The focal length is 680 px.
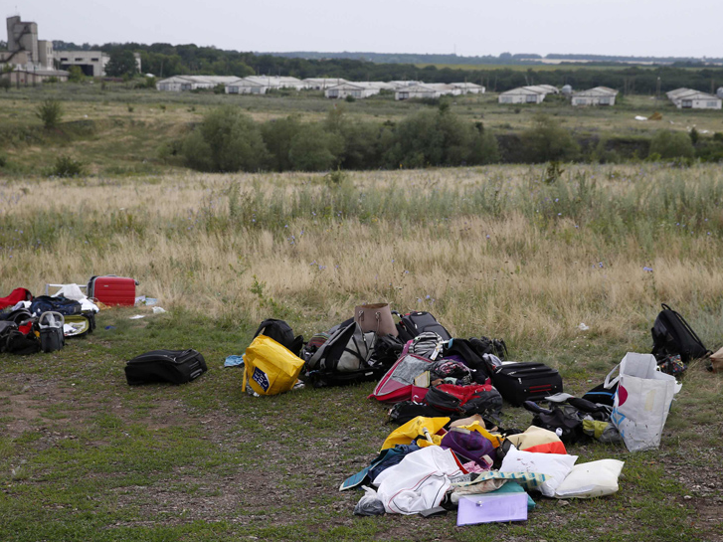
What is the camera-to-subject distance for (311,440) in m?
5.25

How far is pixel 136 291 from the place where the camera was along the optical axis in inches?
398

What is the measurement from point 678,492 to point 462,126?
54932mm

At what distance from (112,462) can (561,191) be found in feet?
33.0

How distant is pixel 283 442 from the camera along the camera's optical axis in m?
5.25

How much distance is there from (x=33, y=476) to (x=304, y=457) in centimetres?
185

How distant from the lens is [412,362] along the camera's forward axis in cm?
601

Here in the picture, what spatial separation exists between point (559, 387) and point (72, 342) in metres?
5.72

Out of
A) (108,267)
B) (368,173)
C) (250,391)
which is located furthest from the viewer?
(368,173)

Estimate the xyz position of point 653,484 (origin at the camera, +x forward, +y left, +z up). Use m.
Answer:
(4.07, -1.75, -1.28)

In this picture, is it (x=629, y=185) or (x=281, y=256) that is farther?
(x=629, y=185)

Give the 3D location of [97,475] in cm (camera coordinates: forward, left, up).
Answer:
(462, 179, -139)

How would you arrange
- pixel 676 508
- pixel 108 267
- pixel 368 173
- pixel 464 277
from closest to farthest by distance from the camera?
pixel 676 508 → pixel 464 277 → pixel 108 267 → pixel 368 173

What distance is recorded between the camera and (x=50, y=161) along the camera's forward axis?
173 feet

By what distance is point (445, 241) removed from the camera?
35.1 feet

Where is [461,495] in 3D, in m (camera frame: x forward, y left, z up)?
(3.98, -0.59, -1.32)

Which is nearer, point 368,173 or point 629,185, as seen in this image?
point 629,185

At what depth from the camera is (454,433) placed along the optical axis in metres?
4.57

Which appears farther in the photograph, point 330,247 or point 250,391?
point 330,247

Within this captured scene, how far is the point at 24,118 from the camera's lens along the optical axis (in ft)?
202

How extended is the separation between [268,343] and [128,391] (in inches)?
58.5

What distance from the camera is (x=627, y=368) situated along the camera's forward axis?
535 centimetres

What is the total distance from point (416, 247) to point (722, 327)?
4671 mm
